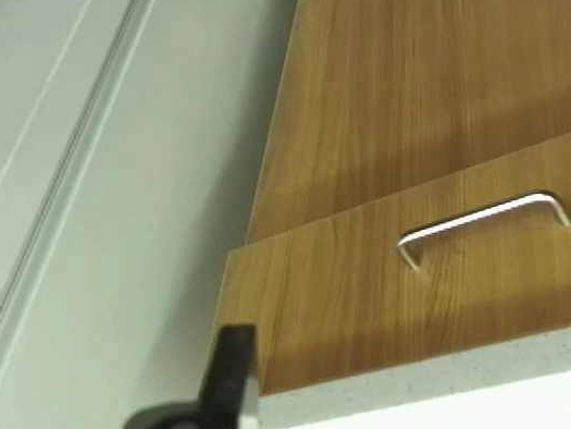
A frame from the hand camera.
### The point at (85, 187) and the bar handle at pixel (486, 212): distance? Reply in plain English.
Around 348 millimeters.

### The point at (492, 253) and the point at (285, 413): distance? Reply in plain English.
Around 171 millimeters.

### The point at (260, 290) and the point at (330, 161): distance? Reply in plain English.
Around 142 millimeters.

### The point at (210, 118) and the point at (75, 183): distance? Reply in plain English.
Around 220 millimeters.

### Depth to the bar handle at pixel (486, 212), please. Reply in plain English.
Approximately 509 millimeters.

### From the viewpoint of this shot, is the point at (492, 253) under 700 millimeters away? Answer yes or no.
yes

### Which sits further from the lens, the point at (330, 161) or the point at (285, 413)? Reply in plain English.
The point at (330, 161) is deeper.

### What's the camera's distance to the point at (85, 187)? Reply in plain English.
Its depth is about 686 millimeters.

